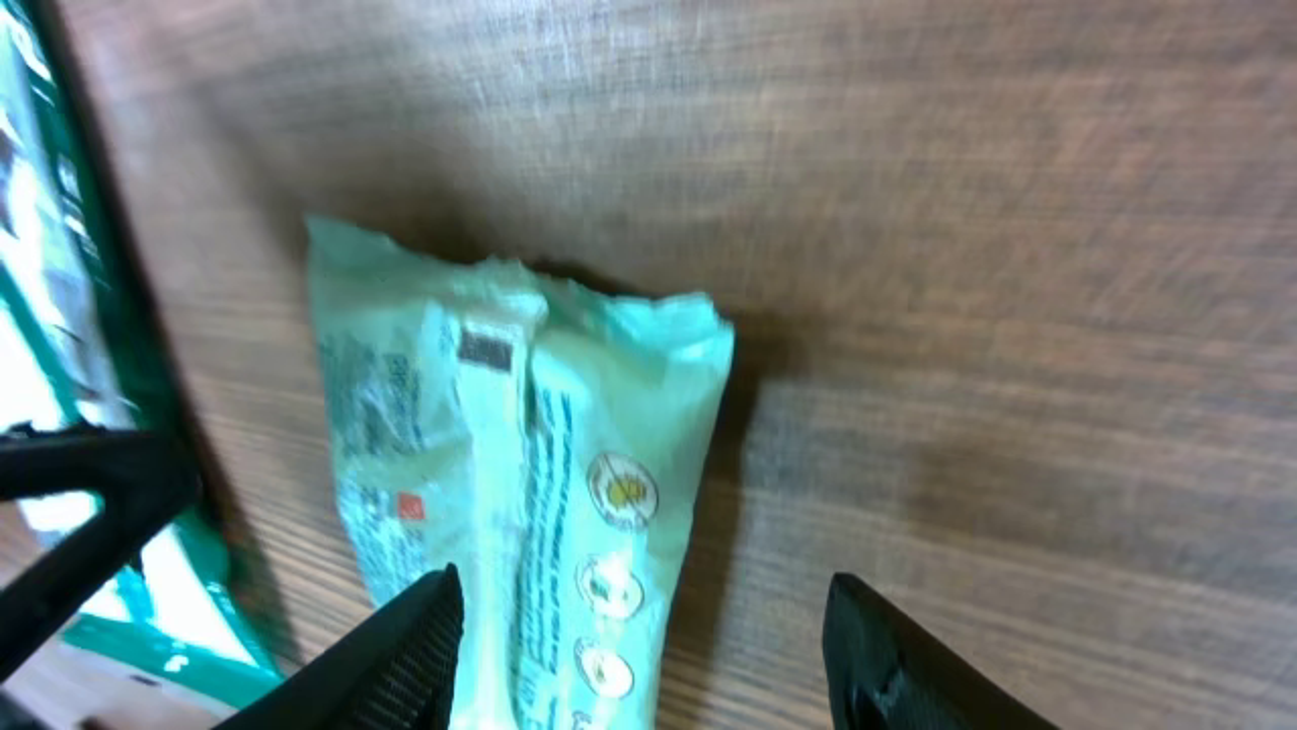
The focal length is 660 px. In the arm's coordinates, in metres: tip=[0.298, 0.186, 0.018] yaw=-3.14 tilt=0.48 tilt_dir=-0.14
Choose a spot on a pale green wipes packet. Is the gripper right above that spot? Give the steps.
Pale green wipes packet: pixel (523, 388)
Where the gripper would land: (681, 549)
Error right in the picture ≈ -0.026 m
Error up in the picture ≈ 0.025 m
Picture right, in the arm's axes = (cos(yaw), sin(yaw)) = (cos(-3.14), sin(-3.14)) = (-1.000, -0.002)
Picture up, in the arm's axes = (-sin(yaw), cos(yaw)) = (0.002, -1.000)
Move = error right × picture right + error up × picture up = -0.026 × (-1.000, -0.002) + 0.025 × (0.002, -1.000) = (0.026, -0.025) m
Goal = tip + move = (0.298, 0.186) + (0.026, -0.025) = (0.324, 0.161) m
Distance to move = √(0.026² + (-0.025)²) = 0.036 m
Lined up (within 0.02 m)? 0.036 ≥ 0.02, so no
